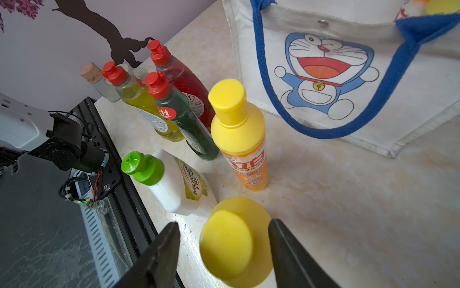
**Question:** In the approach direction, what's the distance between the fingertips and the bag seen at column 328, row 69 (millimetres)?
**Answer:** approximately 208 mm

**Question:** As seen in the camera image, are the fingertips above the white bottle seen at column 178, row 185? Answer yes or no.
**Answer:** no

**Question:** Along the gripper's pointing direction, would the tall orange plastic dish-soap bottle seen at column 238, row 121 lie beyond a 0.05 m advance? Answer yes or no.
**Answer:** yes

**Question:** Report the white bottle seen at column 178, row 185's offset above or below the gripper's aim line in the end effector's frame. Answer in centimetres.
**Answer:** down by 5.1 cm

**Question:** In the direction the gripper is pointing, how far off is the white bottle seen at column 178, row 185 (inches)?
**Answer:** approximately 3.7 in

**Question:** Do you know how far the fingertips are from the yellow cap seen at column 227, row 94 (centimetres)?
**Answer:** approximately 8.6 cm

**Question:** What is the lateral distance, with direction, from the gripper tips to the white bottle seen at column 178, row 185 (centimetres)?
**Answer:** left by 5.9 cm

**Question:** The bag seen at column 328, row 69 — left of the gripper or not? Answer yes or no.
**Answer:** no

